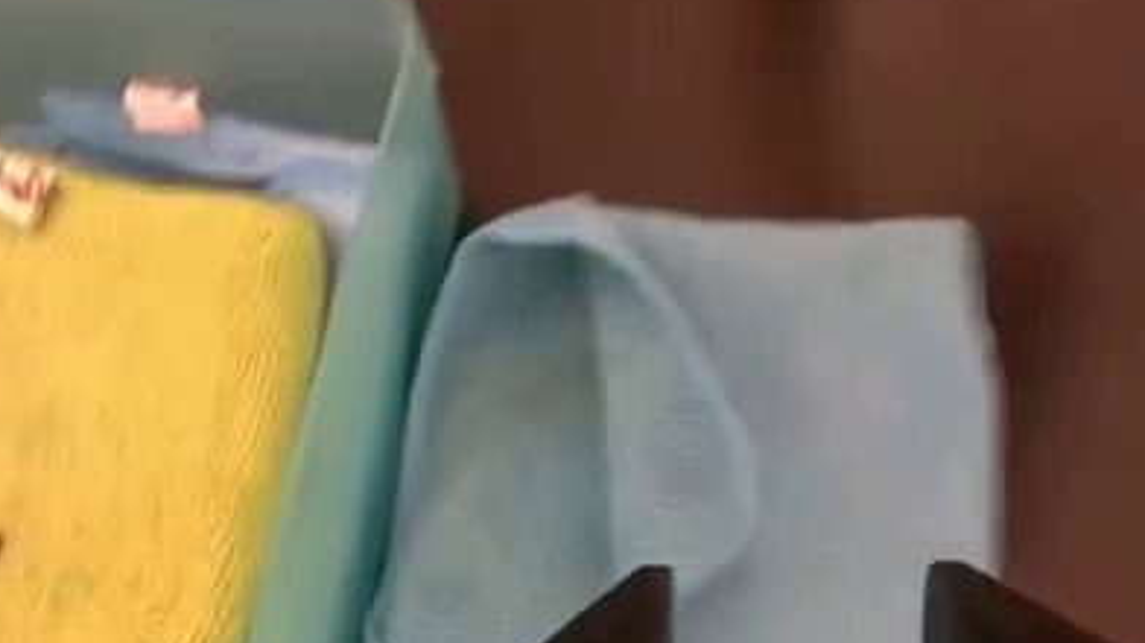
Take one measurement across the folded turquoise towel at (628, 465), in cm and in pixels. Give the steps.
True span ≈ 16.1 cm
Opposite edges: (411, 419), (1000, 544)
Span in the image = √((1000 − 411)² + (544 − 419)²) = 602 px
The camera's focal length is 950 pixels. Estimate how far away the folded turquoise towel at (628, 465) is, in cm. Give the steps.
Distance = focal length × true span / span in the image = 950 × 16.1 / 602 = 25.4 cm
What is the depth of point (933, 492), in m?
0.253
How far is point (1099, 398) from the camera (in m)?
0.260
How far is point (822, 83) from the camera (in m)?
0.297
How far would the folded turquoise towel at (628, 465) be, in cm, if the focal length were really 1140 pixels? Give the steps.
Distance = focal length × true span / span in the image = 1140 × 16.1 / 602 = 30.5 cm
